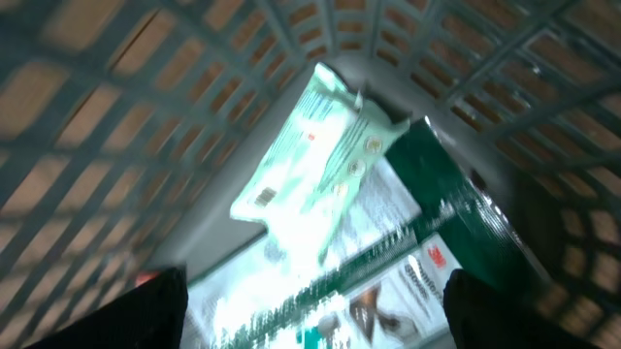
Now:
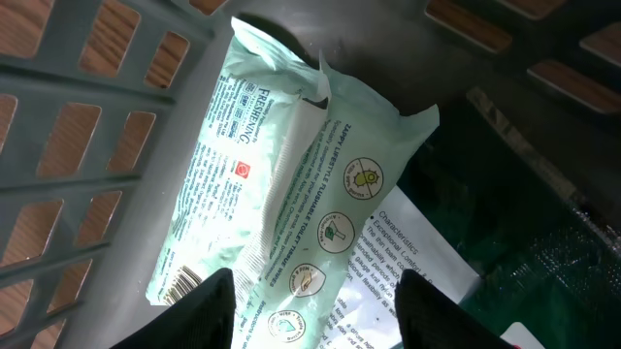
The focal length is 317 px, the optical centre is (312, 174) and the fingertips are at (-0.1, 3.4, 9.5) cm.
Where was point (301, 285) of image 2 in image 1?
[336, 191]
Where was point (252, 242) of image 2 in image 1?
[313, 172]
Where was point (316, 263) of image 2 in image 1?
[346, 181]
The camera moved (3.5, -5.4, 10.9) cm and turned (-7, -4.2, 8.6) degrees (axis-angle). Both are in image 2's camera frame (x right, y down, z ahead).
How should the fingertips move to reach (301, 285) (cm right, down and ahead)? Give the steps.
In image 1: (336, 191)
Lens distortion: small
With the camera's turn undone = (336, 191) rotated by (7, 4.2, -8.6) degrees = (359, 147)
Disparity in y = 147 − 285 = -138 px
Pixels from centre = 147 − 174 = -27 px
Depth = (focal length × move down − pixels from centre × move ahead) / disparity = (317 × (-5.4) − (-27) × 10.9) / (-138) = (-1711.8 − (-294.3)) / (-138) = -1417.5 / (-138) = 10.3 cm
Right of the camera = (x − centre x) × depth / focal length = (301 − 312) × 10.3 / 317 = -0.4 cm
Down from the camera = (y − centre y) × depth / focal length = (285 − 174) × 10.3 / 317 = 3.6 cm
From the fingertips = (right, down, depth) − fingertips = (-0.4, 3.6, 10.3) − (-0.1, 3.4, 9.5) = (-0.3, 0.2, 0.8) cm
If I closed now, would that point be between the fingertips? maybe
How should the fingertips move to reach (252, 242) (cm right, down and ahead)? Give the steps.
In image 1: (313, 172)
Lens distortion: small
With the camera's turn undone = (313, 172) rotated by (7, 4.2, -8.6) degrees = (333, 131)
Disparity in y = 131 − 242 = -111 px
Pixels from centre = 131 − 174 = -43 px
Depth = (focal length × move down − pixels from centre × move ahead) / disparity = (317 × (-5.4) − (-43) × 10.9) / (-111) = (-1711.8 − (-468.7)) / (-111) = -1243.1 / (-111) = 11.2 cm
Right of the camera = (x − centre x) × depth / focal length = (252 − 312) × 11.2 / 317 = -2.1 cm
Down from the camera = (y − centre y) × depth / focal length = (242 − 174) × 11.2 / 317 = 2.4 cm
From the fingertips = (right, down, depth) − fingertips = (-2.1, 2.4, 11.2) − (-0.1, 3.4, 9.5) = (-2.0, -1.0, 1.7) cm
If I closed now, would that point be between the fingertips? no
